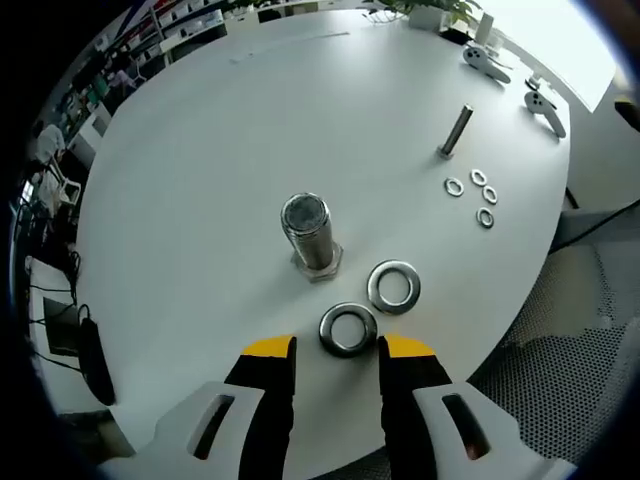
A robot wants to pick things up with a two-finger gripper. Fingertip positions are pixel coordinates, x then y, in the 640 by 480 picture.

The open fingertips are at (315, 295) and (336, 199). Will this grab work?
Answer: Yes

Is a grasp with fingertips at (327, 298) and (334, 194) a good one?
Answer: Yes

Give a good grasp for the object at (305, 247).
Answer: [[264, 245], [363, 242]]

